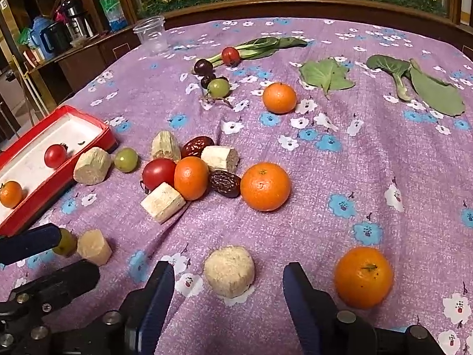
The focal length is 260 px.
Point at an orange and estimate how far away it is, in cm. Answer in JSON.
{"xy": [363, 277], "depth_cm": 12.1}
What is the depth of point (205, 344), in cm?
13.8
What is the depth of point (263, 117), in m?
0.268
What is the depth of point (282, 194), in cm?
17.8
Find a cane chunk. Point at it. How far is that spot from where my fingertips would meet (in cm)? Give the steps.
Where the fingertips would meet: at (229, 272), depth: about 12.9 cm
Cane chunk: at (229, 270), depth: about 14.7 cm
Forward = object depth - fingertip depth = 14.7 - 12.9 = 1.8 cm
Right of the fingertips: about 0.0 cm
Down from the fingertips: about 0.4 cm
Distance = sqrt(forward^2 + right^2 + down^2) = sqrt(1.8^2 + 0.0^2 + 0.4^2) = 1.8 cm
